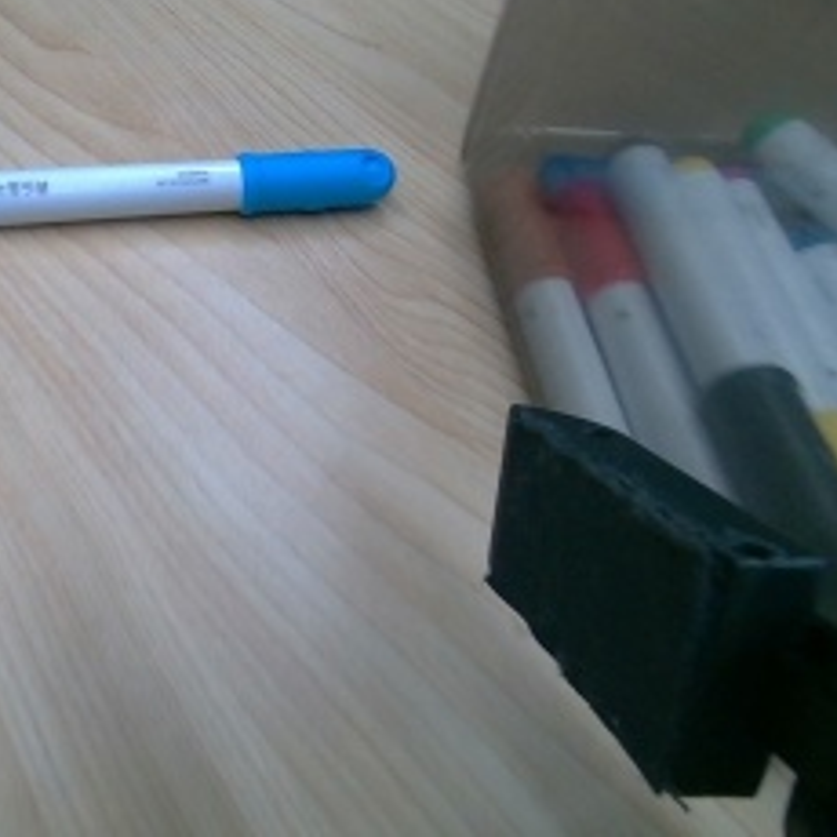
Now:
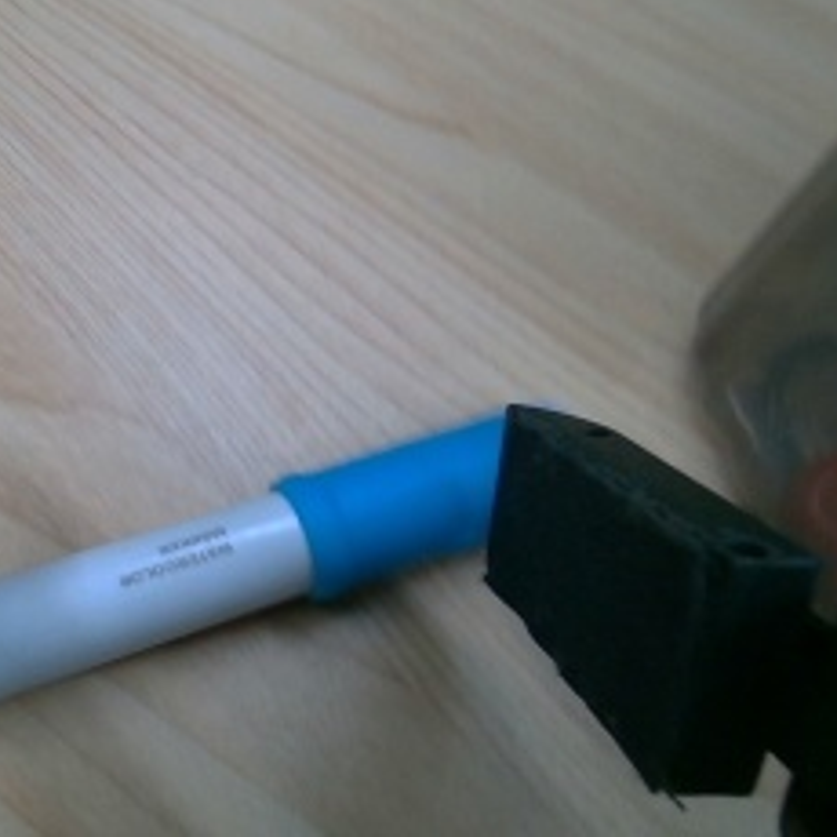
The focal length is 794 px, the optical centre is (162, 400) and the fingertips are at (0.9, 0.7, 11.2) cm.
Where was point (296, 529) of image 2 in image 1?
[239, 176]
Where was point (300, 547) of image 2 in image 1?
[239, 184]
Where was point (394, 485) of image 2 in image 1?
[291, 167]
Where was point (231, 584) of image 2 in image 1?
[203, 196]
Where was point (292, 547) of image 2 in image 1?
[235, 184]
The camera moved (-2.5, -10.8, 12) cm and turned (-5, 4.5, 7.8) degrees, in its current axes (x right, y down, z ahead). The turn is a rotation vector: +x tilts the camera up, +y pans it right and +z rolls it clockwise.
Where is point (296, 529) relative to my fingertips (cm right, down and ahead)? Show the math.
Same point in image 1: (239, 176)
Lens distortion: small
Corrected for the turn = (239, 176) rotated by (5, -4.5, -7.8) degrees = (141, 96)
Shift in y = 96 - 529 = -433 px
Pixels from centre = 96 - 400 = -304 px
Depth = (focal length × move down - pixels from centre × move ahead) / shift = (794 × (-10.8) - (-304) × 12) / (-433) = (-8575.2 - (-3648)) / (-433) = -4927.2 / (-433) = 11.4 cm
Right of the camera = (x - centre x) × depth / focal length = (296 - 162) × 11.4 / 794 = 1.9 cm
Down from the camera = (y - centre y) × depth / focal length = (529 - 400) × 11.4 / 794 = 1.9 cm
Offset = (right, down, depth) - fingertips = (1.9, 1.9, 11.4) - (0.9, 0.7, 11.2) = (1.0, 1.2, 0.2) cm
Between the fingers? maybe
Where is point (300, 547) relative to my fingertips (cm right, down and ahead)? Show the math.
Same point in image 1: (239, 184)
Lens distortion: small
Corrected for the turn = (239, 184) rotated by (5, -4.5, -7.8) degrees = (142, 104)
Shift in y = 104 - 547 = -443 px
Pixels from centre = 104 - 400 = -296 px
Depth = (focal length × move down - pixels from centre × move ahead) / shift = (794 × (-10.8) - (-296) × 12) / (-443) = (-8575.2 - (-3552)) / (-443) = -5023.2 / (-443) = 11.3 cm
Right of the camera = (x - centre x) × depth / focal length = (300 - 162) × 11.3 / 794 = 2.0 cm
Down from the camera = (y - centre y) × depth / focal length = (547 - 400) × 11.3 / 794 = 2.1 cm
Offset = (right, down, depth) - fingertips = (2.0, 2.1, 11.3) - (0.9, 0.7, 11.2) = (1.1, 1.4, 0.1) cm
Between the fingers? maybe
